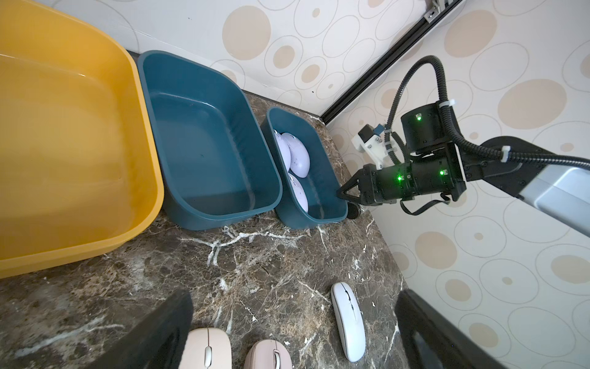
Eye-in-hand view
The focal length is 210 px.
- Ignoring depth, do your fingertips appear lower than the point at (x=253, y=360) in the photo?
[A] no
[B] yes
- A
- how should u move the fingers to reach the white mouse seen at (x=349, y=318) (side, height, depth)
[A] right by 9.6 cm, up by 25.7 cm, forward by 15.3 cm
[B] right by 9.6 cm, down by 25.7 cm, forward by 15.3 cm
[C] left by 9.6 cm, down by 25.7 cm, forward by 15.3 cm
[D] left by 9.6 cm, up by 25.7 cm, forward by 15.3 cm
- B
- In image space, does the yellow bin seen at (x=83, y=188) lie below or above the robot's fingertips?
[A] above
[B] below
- A
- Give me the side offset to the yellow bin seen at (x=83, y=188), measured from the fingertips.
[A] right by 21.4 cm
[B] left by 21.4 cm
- B
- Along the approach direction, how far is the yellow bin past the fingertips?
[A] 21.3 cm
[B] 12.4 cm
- B
